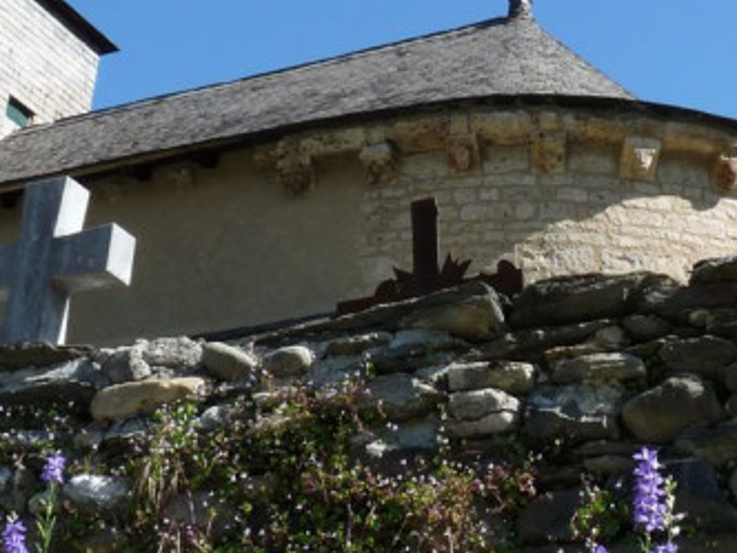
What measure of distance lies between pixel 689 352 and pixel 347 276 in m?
5.39

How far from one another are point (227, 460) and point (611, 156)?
5622 mm

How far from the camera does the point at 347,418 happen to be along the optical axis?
433cm

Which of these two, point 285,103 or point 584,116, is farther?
point 285,103

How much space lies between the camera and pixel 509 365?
13.8 ft

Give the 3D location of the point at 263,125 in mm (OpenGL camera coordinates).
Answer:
(-827, 1195, -10731)

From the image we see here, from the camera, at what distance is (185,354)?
4.83 m

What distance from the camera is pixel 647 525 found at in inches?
137

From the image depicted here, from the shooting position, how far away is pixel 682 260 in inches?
357

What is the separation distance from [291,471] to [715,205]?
5929 millimetres

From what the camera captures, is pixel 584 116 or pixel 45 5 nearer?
pixel 584 116

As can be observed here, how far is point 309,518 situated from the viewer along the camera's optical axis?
4120 millimetres

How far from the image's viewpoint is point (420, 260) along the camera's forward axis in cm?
531

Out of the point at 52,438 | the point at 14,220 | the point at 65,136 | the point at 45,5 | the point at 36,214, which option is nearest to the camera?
the point at 52,438

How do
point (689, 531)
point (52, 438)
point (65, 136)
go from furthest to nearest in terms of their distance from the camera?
point (65, 136) → point (52, 438) → point (689, 531)

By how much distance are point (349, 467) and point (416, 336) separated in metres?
0.54

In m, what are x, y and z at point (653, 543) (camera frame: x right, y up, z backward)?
(0.80, -0.75, -3.64)

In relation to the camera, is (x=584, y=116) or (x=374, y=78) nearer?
(x=584, y=116)

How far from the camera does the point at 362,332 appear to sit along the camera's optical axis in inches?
182

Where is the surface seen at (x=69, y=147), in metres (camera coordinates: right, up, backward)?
(-2.88, 1.24, -13.31)

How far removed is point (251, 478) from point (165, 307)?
225 inches

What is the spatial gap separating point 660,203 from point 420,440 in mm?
5503

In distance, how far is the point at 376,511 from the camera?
13.3 feet
